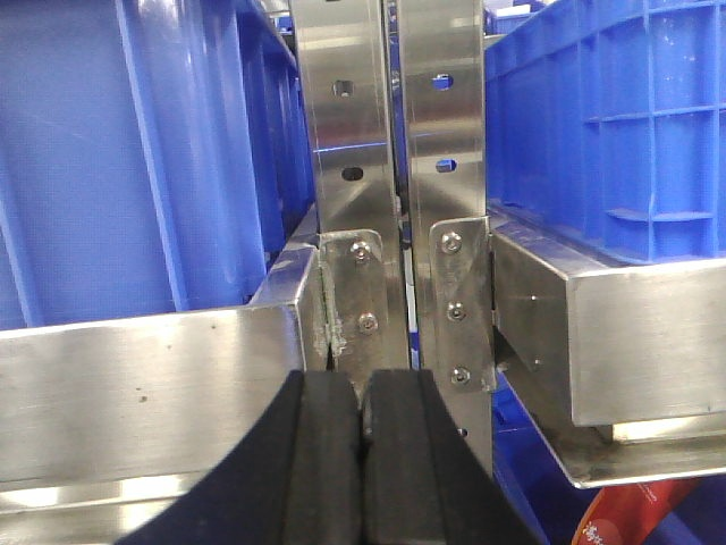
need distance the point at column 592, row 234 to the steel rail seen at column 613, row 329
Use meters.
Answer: Roughly 0.134 m
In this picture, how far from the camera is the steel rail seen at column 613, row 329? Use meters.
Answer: Roughly 0.247 m
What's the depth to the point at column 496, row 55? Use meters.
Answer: Roughly 0.542 m
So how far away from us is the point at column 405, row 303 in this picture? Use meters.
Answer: Roughly 0.372 m
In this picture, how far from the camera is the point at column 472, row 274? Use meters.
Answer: Roughly 0.364 m
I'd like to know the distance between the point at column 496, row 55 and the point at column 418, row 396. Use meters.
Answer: Roughly 0.506 m
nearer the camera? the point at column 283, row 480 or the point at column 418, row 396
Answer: The point at column 283, row 480
